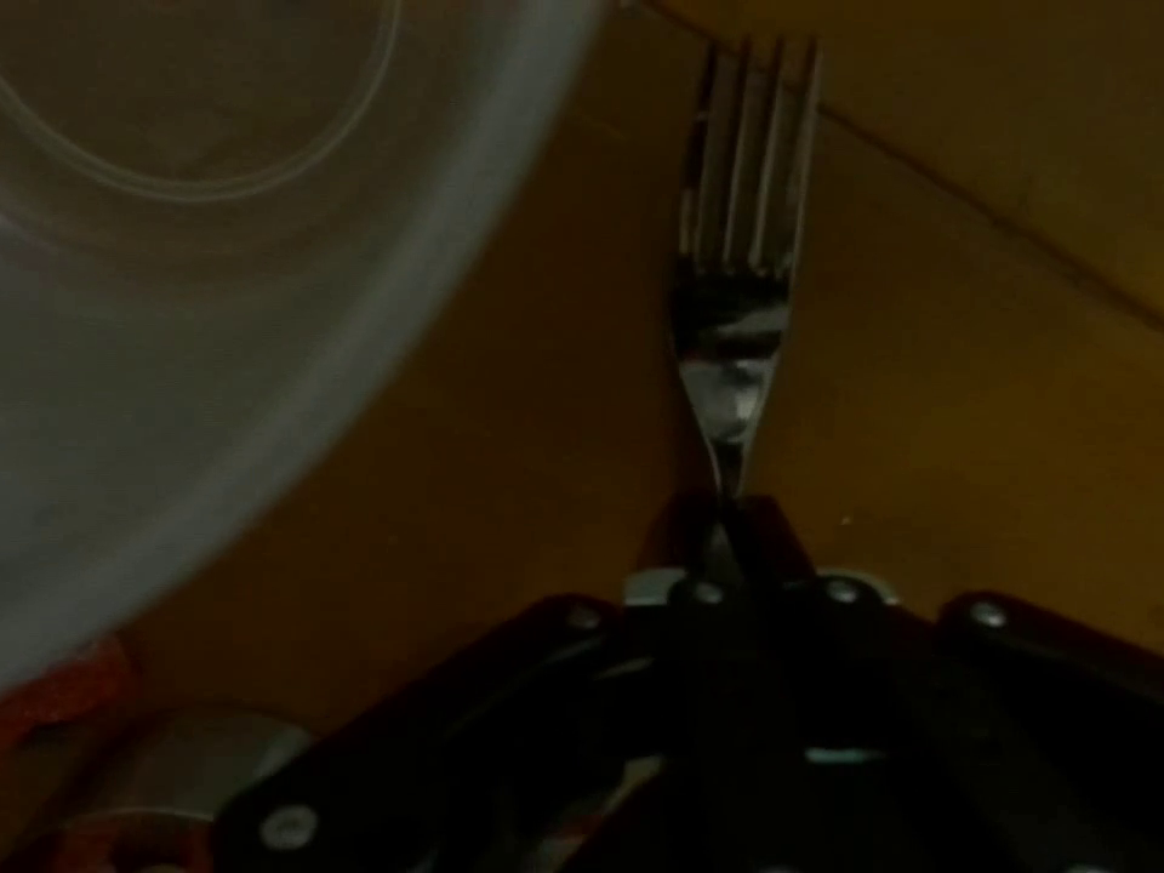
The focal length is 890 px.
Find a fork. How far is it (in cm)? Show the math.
Location: (742, 204)
Edge pixels: (710, 458), (760, 72)
Apparent size = √((760 - 710)² + (458 - 72)²) = 389 px
True size ≈ 6.8 cm
Distance from the camera = focal length · true size / apparent size = 890 · 6.8 / 389 = 15.6 cm
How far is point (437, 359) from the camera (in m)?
0.17
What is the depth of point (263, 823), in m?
0.08
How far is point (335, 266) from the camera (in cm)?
16.4
